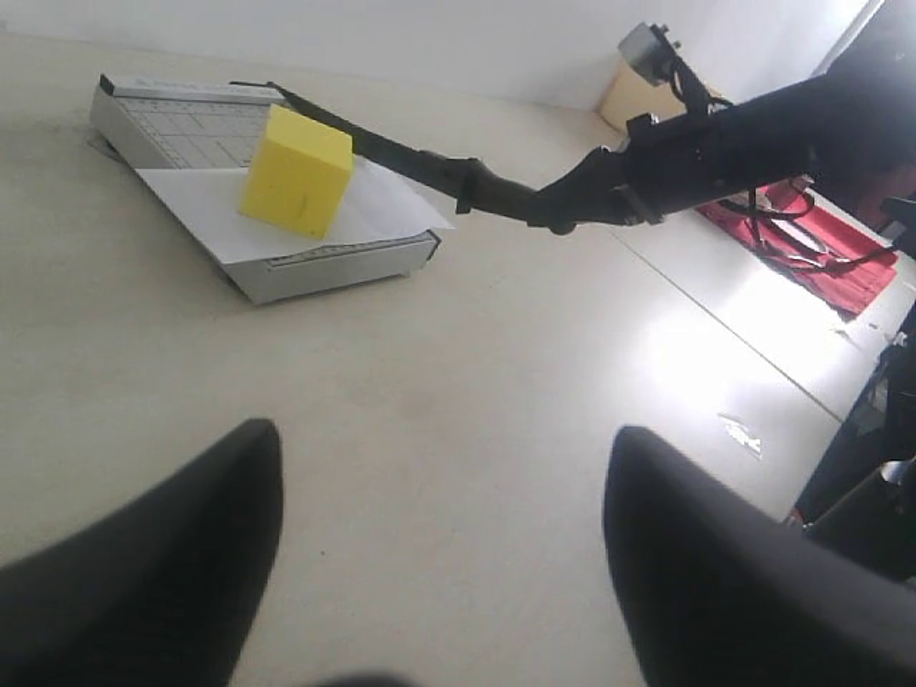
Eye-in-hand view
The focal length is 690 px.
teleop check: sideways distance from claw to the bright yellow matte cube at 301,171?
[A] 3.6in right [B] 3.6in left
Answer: B
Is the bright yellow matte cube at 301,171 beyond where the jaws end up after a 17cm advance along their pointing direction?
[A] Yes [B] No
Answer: A
